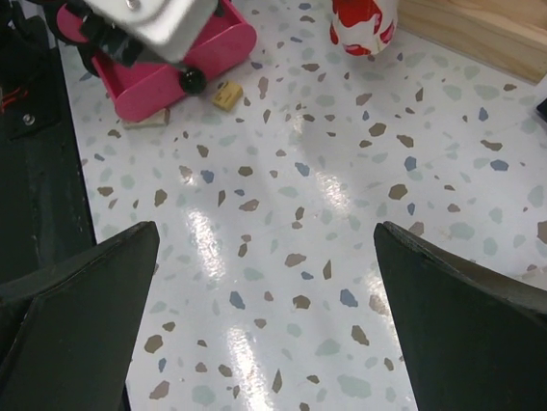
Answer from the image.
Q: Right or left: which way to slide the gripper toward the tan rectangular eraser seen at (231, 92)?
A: left
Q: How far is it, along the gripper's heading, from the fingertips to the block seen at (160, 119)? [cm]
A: 25.6
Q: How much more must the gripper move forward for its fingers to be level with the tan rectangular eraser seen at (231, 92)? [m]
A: 0.275
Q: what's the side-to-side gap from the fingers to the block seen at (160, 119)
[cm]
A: left 12.3
